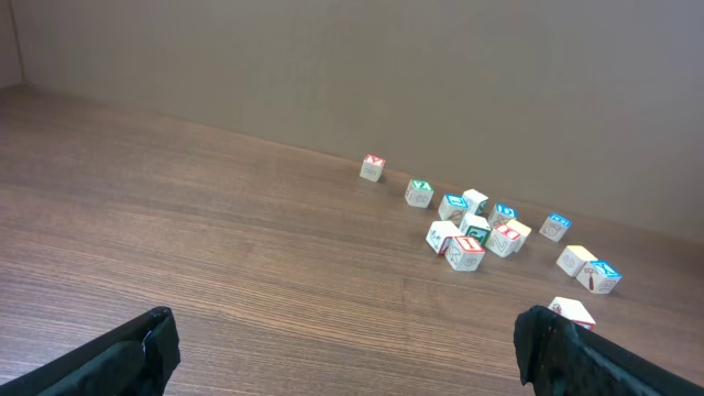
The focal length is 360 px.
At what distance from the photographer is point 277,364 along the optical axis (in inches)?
10.52

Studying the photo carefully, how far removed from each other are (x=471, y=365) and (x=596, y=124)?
490mm

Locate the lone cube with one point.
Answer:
[572, 314]

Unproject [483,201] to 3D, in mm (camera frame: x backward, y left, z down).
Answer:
(-544, -198, 4)

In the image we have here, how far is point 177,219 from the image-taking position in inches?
15.10

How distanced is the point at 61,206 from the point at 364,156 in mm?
425

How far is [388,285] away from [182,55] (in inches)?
18.73

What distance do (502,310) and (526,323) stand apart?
322mm

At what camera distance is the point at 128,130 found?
0.530 meters

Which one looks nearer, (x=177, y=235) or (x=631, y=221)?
(x=177, y=235)

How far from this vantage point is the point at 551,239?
0.553 metres

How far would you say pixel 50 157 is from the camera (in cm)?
42.4

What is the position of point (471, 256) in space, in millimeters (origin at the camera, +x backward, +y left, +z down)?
(-420, -138, 68)

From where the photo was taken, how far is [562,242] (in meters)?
0.552

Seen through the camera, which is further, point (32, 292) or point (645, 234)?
point (645, 234)

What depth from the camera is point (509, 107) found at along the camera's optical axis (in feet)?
1.899

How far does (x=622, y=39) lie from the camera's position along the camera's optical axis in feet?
1.716

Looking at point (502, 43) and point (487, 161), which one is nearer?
point (502, 43)
